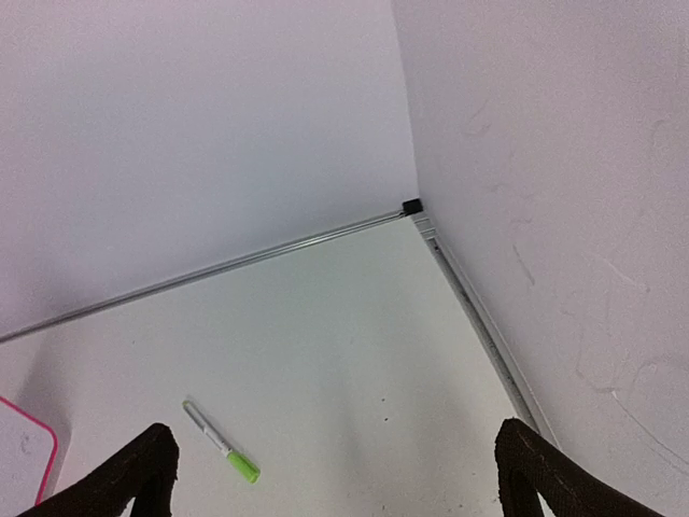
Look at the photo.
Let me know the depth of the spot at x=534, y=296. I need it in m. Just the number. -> 0.29
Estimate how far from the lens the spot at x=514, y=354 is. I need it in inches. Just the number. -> 14
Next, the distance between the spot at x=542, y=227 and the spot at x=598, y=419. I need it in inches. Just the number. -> 6
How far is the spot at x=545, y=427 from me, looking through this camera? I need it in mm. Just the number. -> 290
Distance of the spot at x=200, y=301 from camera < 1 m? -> Yes.
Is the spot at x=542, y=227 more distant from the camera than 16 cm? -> Yes.
